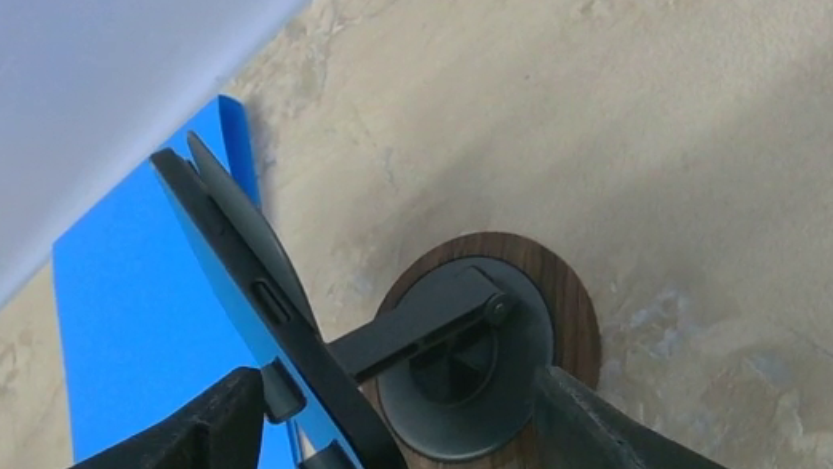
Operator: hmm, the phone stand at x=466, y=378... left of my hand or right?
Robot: right
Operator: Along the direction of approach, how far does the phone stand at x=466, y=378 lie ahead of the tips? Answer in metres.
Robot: 0.046
